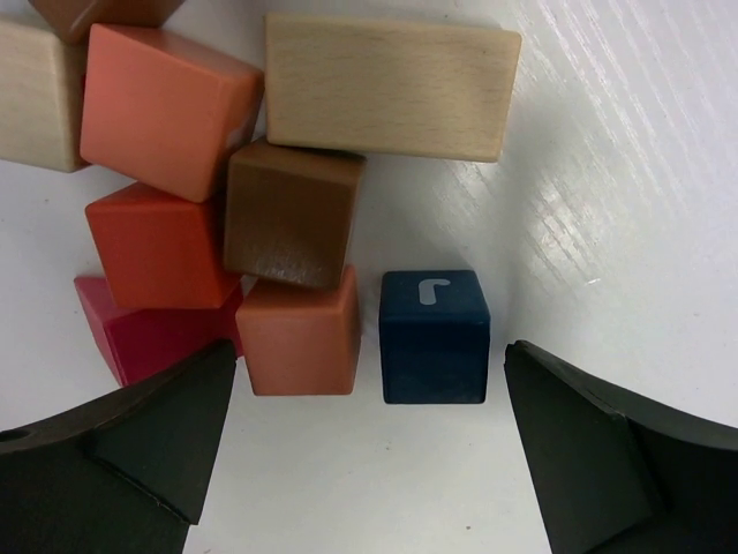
Looking through the camera, point <501, 214> is about 13.5cm away.
Point <412, 68> has a depth from the camera of 10.5cm.
Along the camera's viewing axis, point <70, 326> is 16.1cm out.
Point <639, 178> is at a depth of 12.8cm.
Weighing point <40, 103> against point <68, 343> for camera distance, the nearer is point <40, 103>.
